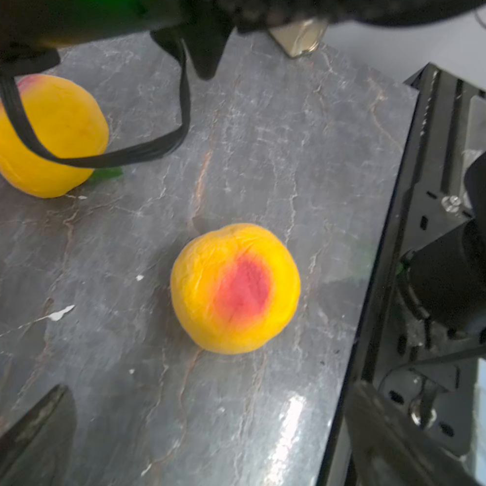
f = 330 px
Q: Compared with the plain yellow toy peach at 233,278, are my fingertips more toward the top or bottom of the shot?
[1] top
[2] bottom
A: 2
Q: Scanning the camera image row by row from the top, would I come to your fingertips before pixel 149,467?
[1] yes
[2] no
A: 1
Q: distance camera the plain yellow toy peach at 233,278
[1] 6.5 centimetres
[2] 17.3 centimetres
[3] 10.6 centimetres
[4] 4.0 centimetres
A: 2
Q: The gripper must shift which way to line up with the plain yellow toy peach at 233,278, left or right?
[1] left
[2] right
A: 2
